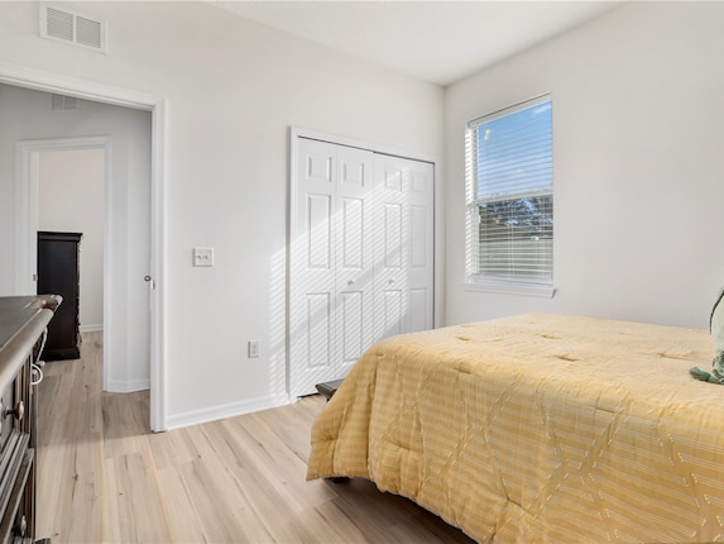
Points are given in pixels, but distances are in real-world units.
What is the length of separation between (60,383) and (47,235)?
1.75m

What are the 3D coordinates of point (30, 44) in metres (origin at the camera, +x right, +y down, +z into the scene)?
(-1.69, -1.16, 2.19)

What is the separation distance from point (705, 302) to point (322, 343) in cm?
243

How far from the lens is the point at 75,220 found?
5.94 metres

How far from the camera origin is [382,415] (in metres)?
1.61

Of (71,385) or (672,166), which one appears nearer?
(672,166)

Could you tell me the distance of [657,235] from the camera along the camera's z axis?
247 cm

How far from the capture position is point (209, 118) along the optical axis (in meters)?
2.69

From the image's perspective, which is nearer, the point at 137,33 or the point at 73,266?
the point at 137,33

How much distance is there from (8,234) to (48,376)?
123cm

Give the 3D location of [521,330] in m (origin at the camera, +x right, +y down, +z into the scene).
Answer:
(0.77, 0.28, 1.99)

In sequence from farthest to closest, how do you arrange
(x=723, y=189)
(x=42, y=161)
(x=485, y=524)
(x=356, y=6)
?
(x=42, y=161) > (x=356, y=6) > (x=723, y=189) > (x=485, y=524)

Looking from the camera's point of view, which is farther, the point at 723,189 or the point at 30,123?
the point at 30,123

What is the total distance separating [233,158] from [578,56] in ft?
8.11

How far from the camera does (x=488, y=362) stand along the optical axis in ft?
4.52

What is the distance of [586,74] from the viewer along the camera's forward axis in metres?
2.81

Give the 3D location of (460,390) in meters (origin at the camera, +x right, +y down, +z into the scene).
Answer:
(0.33, 0.39, 1.38)

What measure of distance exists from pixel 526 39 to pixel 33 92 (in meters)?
3.84

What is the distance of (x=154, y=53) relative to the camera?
2.51 m

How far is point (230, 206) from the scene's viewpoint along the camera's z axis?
2.77m

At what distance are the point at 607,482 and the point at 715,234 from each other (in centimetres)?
196

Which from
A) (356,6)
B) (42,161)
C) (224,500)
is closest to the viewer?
(224,500)

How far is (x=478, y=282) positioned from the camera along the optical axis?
3.63m
